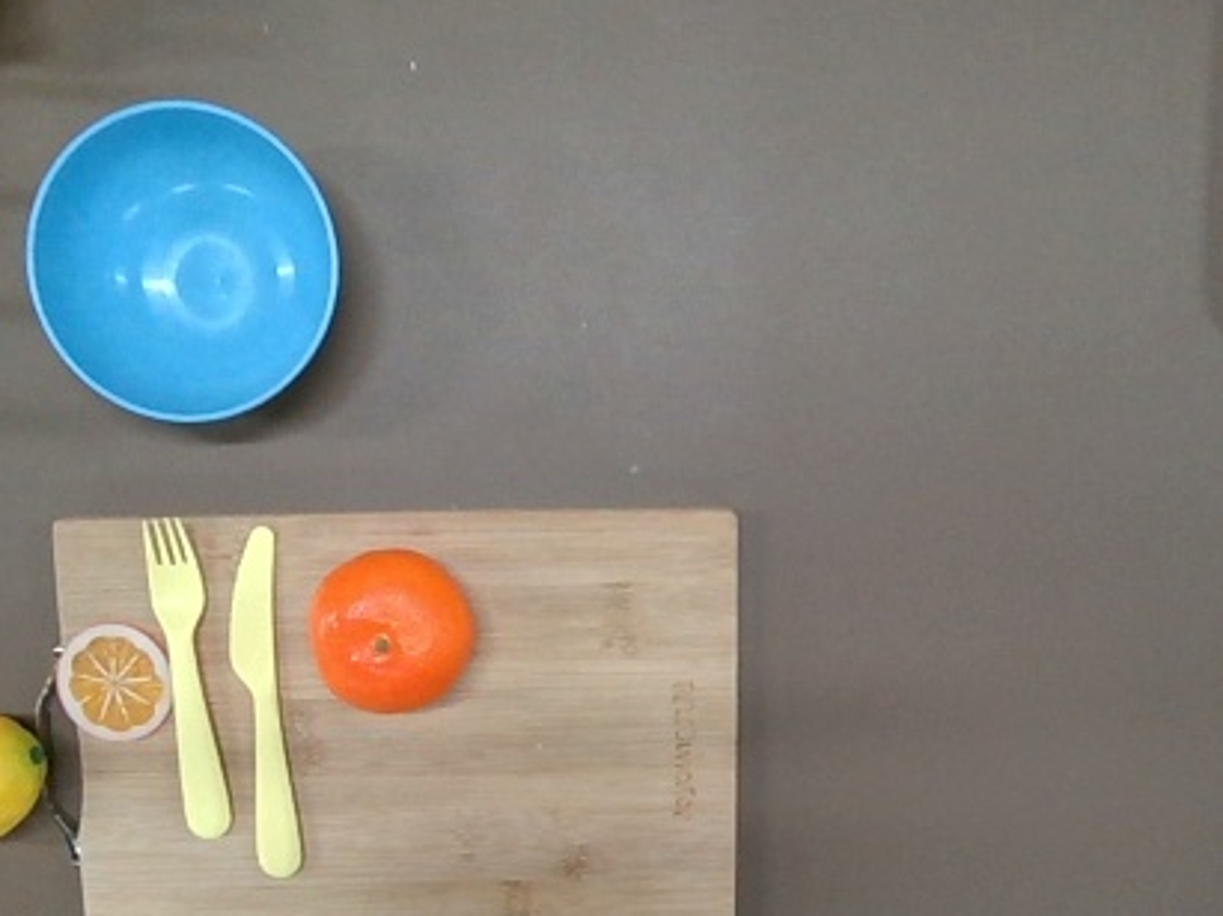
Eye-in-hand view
Prompt: I'd like to know the width of the orange at (391, 620). (in cm)
Response: 7.3 cm.

Prompt: How far does the orange at (391, 620) sit from the cutting board at (537, 828)? (in cm)
Response: 13.8 cm.

